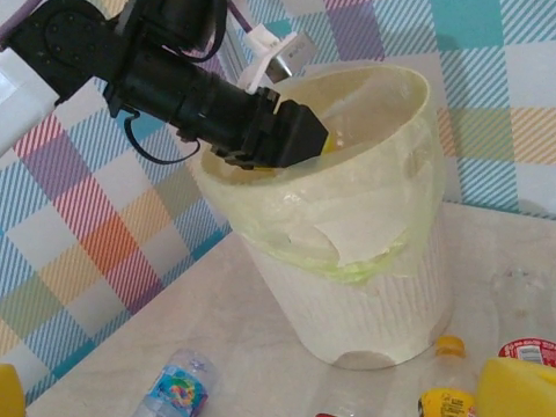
> From the camera's point of view, is the surface at (x=410, y=327) more than 27 cm away?
A) Yes B) No
A
> Distance from the surface at (x=410, y=327) to the surface at (x=209, y=386)?
A) 28 cm B) 55 cm
A
> Based on this photo, what's the distance between the surface at (x=203, y=19) and the surface at (x=175, y=188)?
A) 111 cm B) 210 cm C) 31 cm D) 59 cm
D
> Less than 160 cm between the lens and the surface at (x=494, y=229)?
A) Yes B) No
A
> Of the surface at (x=203, y=19) and the surface at (x=541, y=196), which is a longer way from the camera?
A) the surface at (x=203, y=19) B) the surface at (x=541, y=196)
B
> Which is the closer of the two, the surface at (x=209, y=386) or the surface at (x=175, y=188)?
A) the surface at (x=175, y=188) B) the surface at (x=209, y=386)
B
> how far away is the surface at (x=494, y=229) from the surface at (x=541, y=196)
A) 4 cm B) 2 cm C) 5 cm D) 8 cm
D
> Say the depth of the surface at (x=55, y=254).
A) 76 cm B) 115 cm C) 174 cm D) 51 cm
A
